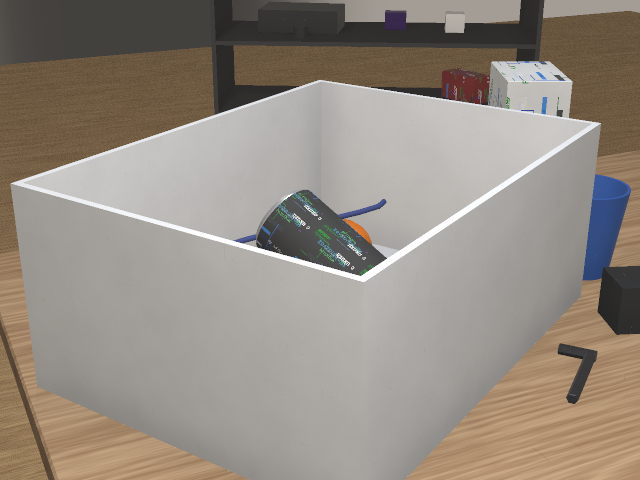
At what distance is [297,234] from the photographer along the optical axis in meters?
0.762

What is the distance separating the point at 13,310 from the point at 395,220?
0.389 metres

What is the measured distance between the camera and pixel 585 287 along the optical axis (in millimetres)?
917

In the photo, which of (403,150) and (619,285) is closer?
(619,285)

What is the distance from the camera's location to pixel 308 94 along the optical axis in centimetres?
96.7

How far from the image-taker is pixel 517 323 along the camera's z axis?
2.501ft

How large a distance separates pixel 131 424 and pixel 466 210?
0.290m

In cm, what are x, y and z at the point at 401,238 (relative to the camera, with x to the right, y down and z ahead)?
(8.5, -0.2, 98.8)

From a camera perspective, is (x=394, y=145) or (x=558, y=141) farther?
(x=394, y=145)

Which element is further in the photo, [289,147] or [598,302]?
[289,147]

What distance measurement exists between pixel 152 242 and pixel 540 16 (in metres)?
2.025

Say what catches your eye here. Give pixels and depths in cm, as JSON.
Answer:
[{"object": "hex key", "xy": [582, 370], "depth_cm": 75.5}]

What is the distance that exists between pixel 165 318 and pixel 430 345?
178 mm

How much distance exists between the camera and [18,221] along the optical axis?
2.270ft

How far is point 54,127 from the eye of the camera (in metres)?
3.894

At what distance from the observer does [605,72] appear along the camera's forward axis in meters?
4.860

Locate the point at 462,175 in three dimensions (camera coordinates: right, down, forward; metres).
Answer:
(0.139, -0.063, 0.923)

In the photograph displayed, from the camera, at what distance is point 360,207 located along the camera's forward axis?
1.005 meters
